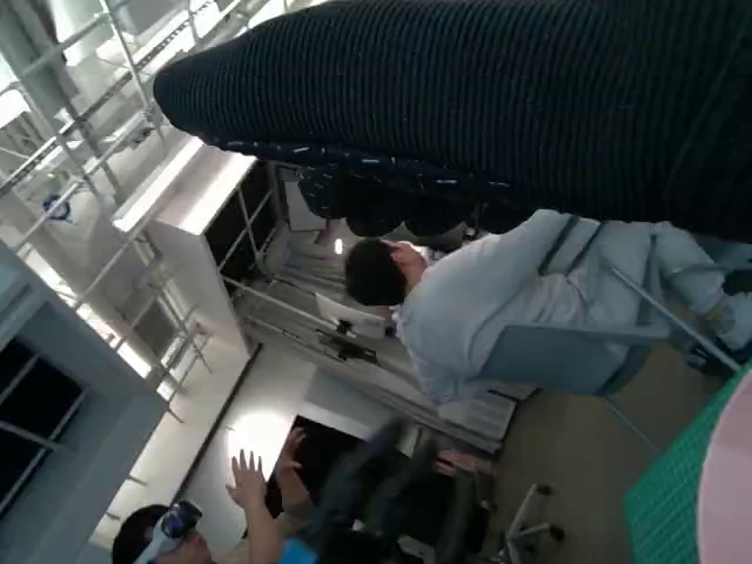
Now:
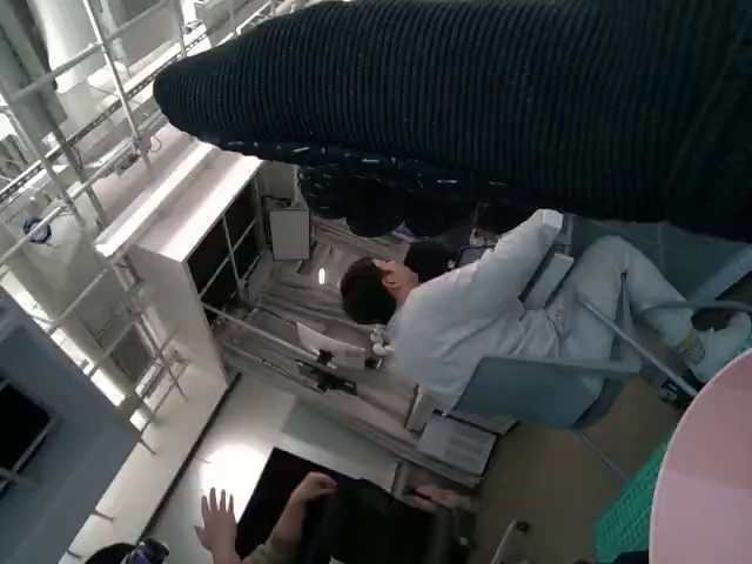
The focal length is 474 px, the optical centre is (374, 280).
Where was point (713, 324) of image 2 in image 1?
[744, 289]
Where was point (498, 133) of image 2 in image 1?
on the gripper
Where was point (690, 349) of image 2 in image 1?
[719, 318]
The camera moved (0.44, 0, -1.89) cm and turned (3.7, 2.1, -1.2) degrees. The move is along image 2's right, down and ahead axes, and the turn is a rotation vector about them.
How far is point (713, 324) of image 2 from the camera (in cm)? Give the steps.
Match in image 1: (744, 289)
Lens distortion: small
With the camera's turn undone = (744, 289) rotated by (-3.7, -2.1, 1.2) degrees = (718, 326)
Shift in x = 718 − 713 = 5 px, too small to triangulate
Depth ≈ 126.9 cm
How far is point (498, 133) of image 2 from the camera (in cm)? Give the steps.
Match in image 1: it moves with the camera, so can't triangulate
Depth ≈ 6.8 cm
